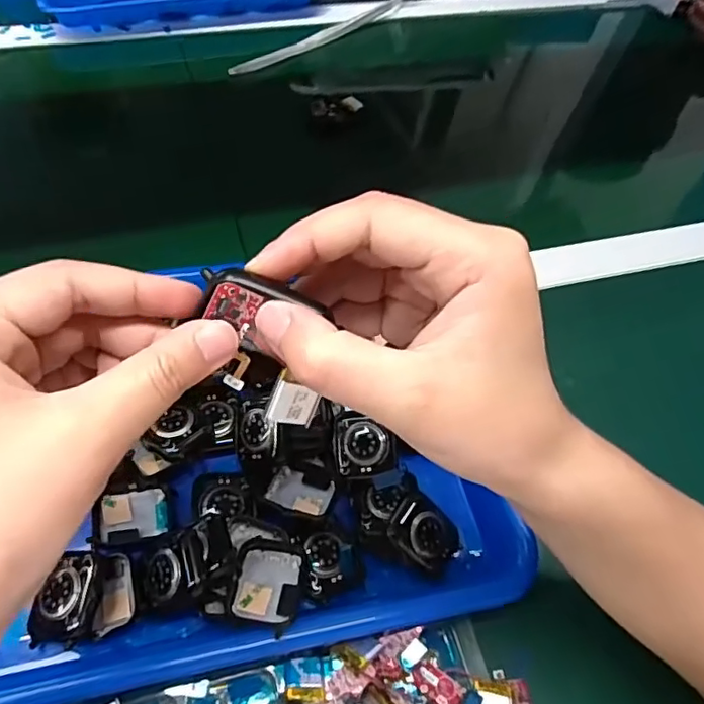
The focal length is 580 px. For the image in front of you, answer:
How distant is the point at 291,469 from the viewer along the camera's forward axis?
1.111 ft

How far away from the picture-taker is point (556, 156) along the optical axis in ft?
3.173

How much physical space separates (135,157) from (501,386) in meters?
1.005

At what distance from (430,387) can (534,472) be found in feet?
0.161

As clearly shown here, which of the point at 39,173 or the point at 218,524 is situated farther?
the point at 39,173

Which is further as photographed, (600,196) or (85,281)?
(600,196)

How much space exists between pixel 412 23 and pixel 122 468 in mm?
684

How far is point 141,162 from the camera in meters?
1.014

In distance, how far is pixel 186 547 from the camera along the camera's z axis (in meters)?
0.284

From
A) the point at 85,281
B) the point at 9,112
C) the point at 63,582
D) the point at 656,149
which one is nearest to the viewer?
the point at 85,281

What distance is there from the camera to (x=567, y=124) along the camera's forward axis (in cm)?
93.8

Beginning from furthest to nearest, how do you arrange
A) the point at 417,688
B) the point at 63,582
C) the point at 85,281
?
the point at 417,688
the point at 63,582
the point at 85,281

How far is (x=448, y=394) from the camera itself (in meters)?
0.172

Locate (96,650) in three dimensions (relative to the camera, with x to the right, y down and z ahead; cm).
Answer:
(-12.7, 14.8, 27.4)

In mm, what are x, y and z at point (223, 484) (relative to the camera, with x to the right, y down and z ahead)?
(-75, 76, 325)

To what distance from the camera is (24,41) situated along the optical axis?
23.23 inches

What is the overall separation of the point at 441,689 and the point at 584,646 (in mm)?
85

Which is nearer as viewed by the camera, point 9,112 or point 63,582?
point 63,582

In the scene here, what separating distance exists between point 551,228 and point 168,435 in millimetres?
844

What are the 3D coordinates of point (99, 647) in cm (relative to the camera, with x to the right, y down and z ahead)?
(-12.6, 14.6, 27.5)

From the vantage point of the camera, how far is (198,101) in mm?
1012

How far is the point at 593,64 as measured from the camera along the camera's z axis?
88.5 centimetres
